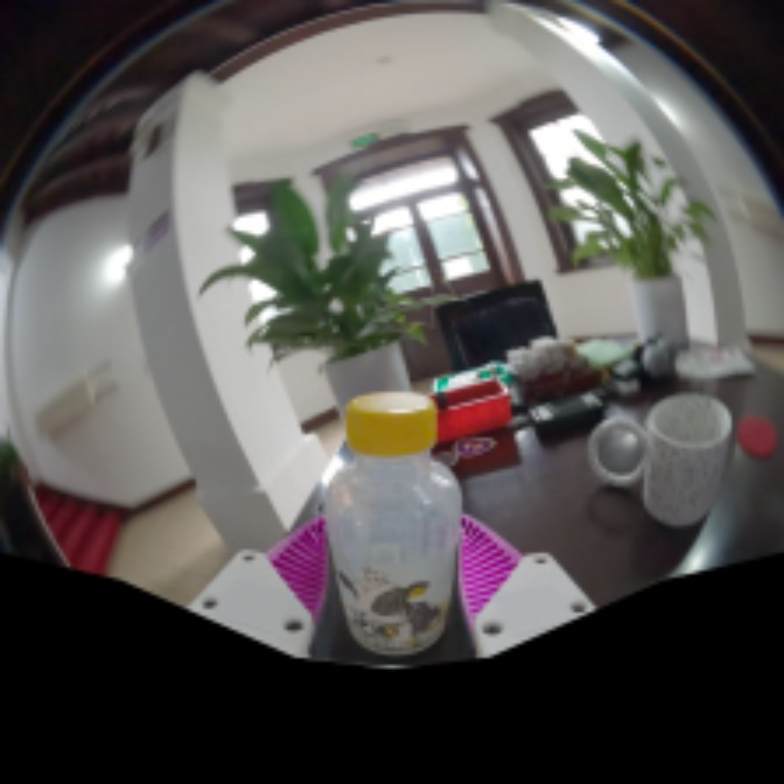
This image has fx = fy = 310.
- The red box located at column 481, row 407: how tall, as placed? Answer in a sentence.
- The red box located at column 481, row 407 rises 5.6 cm from the work surface.
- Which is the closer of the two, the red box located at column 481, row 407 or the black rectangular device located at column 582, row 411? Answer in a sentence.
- The nearer to the camera, of the red box located at column 481, row 407 and the black rectangular device located at column 582, row 411, is the black rectangular device.
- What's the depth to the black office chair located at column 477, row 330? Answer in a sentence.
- As far as I can tell, the black office chair located at column 477, row 330 is 98.3 cm from the camera.
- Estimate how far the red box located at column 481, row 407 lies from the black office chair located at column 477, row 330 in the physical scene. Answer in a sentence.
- Taking depth into account, the black office chair located at column 477, row 330 and the red box located at column 481, row 407 are 61.3 cm apart.
